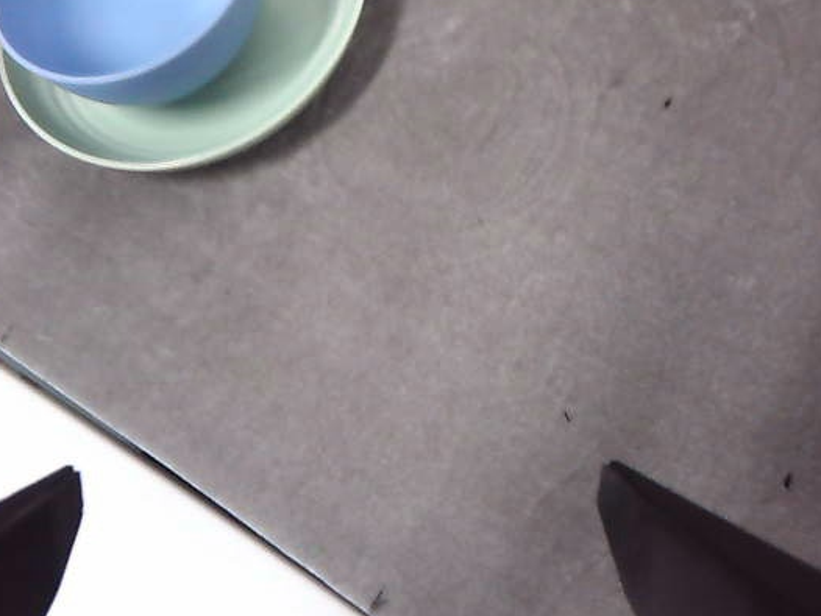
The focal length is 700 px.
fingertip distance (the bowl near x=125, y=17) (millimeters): 344
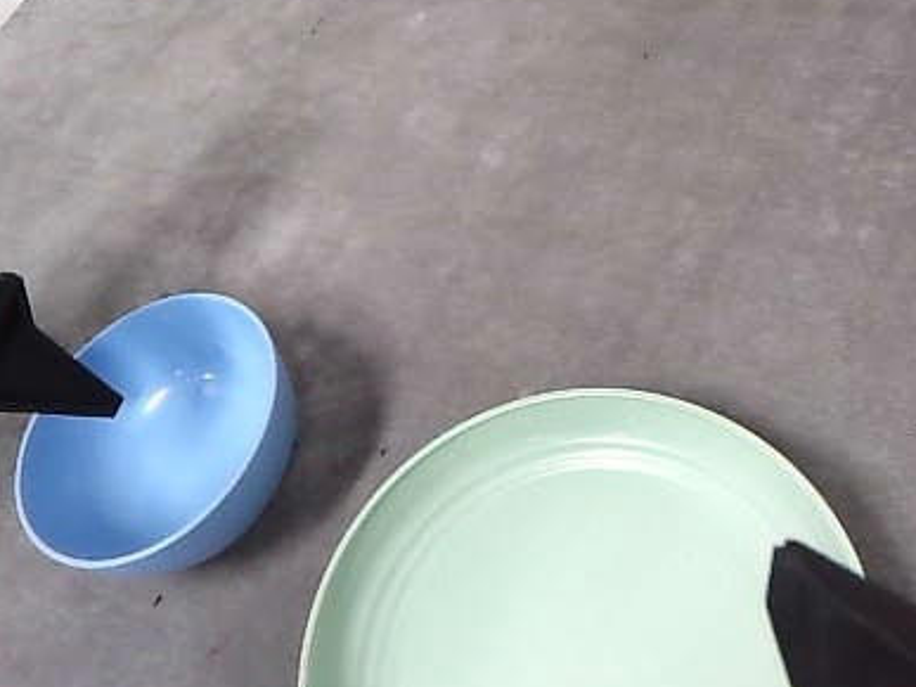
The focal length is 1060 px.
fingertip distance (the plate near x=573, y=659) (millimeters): 280
